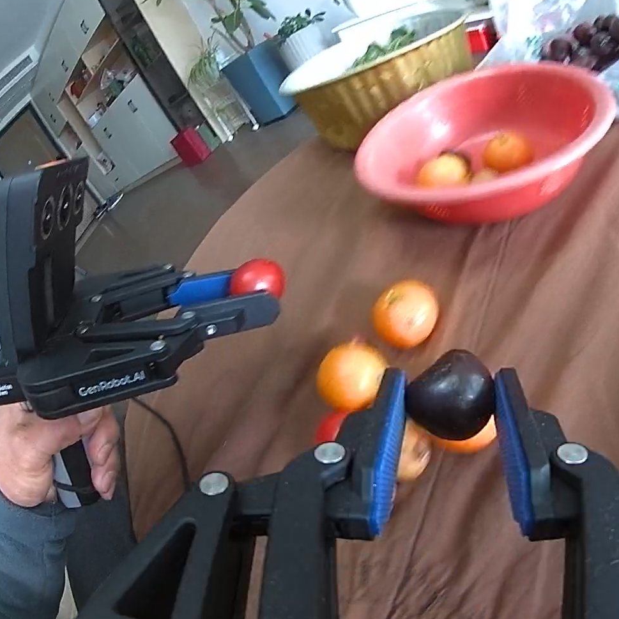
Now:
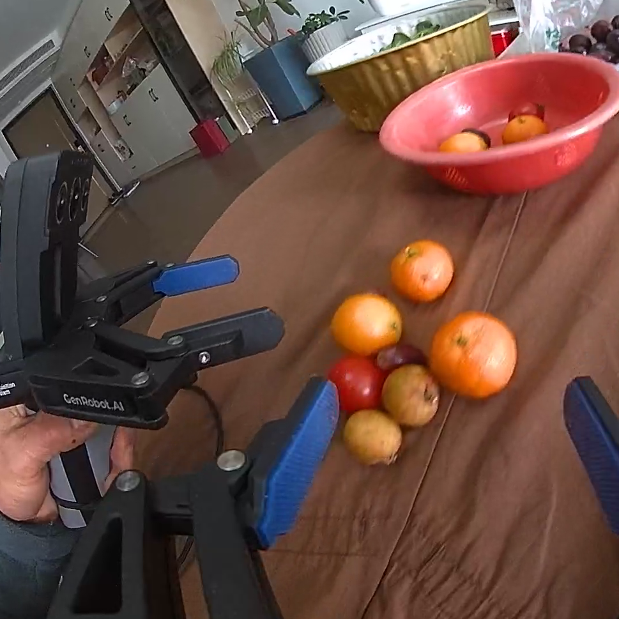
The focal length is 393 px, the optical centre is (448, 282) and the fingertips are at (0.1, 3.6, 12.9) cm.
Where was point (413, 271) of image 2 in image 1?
[396, 317]
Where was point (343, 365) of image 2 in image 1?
[330, 422]
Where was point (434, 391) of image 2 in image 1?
[424, 446]
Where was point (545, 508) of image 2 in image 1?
[537, 554]
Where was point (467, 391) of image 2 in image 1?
[456, 447]
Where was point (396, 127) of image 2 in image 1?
[371, 154]
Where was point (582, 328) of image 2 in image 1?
[572, 370]
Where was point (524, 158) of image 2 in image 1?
[507, 193]
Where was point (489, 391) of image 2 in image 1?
[478, 446]
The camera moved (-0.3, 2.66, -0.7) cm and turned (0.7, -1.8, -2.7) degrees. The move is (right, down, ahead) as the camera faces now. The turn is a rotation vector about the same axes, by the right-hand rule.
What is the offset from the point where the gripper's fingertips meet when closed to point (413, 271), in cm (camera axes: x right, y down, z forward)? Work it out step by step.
Same point in image 1: (396, 317)
Lens distortion: small
With the camera's turn undone = (396, 317) rotated by (-0.7, 1.8, 2.7) degrees = (407, 320)
Parallax in y = 320 - 271 = 49 px
Pixels from centre = 320 - 282 = 38 px
Depth = (focal length × move down - pixels from centre × move ahead) / parallax = (393 × 2.66 - 38 × (-0.7)) / 49 = (1045.38 - (-26.6)) / 49 = 1071.98 / 49 = 21.9 cm
Right of the camera = (x - centre x) × depth / focal length = (413 - 448) × 21.9 / 393 = -2.0 cm
Down from the camera = (y - centre y) × depth / focal length = (271 - 282) × 21.9 / 393 = -0.6 cm
Offset = (right, down, depth) - fingertips = (-2.0, -0.6, 21.9) - (0.1, 3.6, 12.9) = (-2.1, -4.2, 9.0) cm
If I closed now, would that point be between the fingertips? no
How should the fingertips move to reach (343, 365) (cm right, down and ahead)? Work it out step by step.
Same point in image 1: (330, 422)
Lens distortion: too large to triangulate
Depth by eye ≈ 19.0 cm
Right of the camera ≈ -5.3 cm
Down from the camera ≈ 4.2 cm
Offset = (right, down, depth) - fingertips = (-5.3, 4.2, 19.0) - (0.1, 3.6, 12.9) = (-5.4, 0.6, 6.1) cm
If I closed now, would that point be between the fingertips? no
